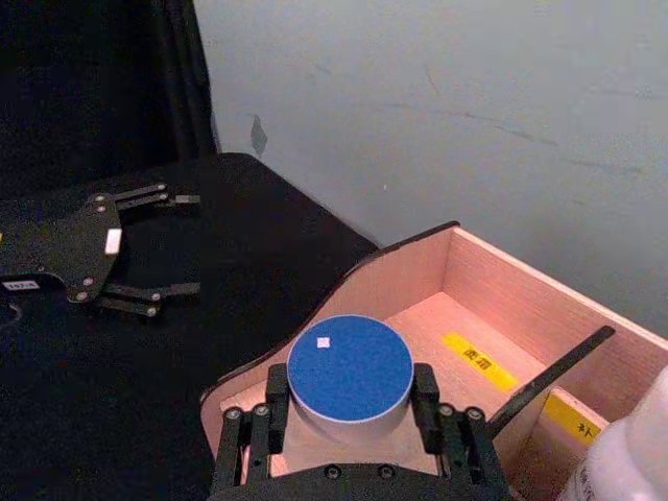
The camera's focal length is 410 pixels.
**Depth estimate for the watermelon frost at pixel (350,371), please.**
Roughly 148 millimetres.

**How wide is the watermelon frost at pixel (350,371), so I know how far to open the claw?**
Just about 44 millimetres.

